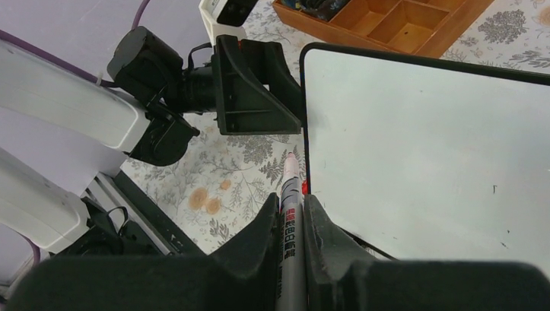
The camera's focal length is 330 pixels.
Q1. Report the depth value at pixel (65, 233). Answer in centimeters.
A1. approx. 40.5 cm

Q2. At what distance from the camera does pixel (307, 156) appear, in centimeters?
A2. approx. 36.8 cm

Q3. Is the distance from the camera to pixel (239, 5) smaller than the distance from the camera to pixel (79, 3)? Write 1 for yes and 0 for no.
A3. 1

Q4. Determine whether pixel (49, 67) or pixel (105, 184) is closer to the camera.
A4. pixel (49, 67)

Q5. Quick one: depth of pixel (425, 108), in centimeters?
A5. approx. 24.0 cm

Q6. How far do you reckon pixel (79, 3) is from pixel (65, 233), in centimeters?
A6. approx. 43.4 cm

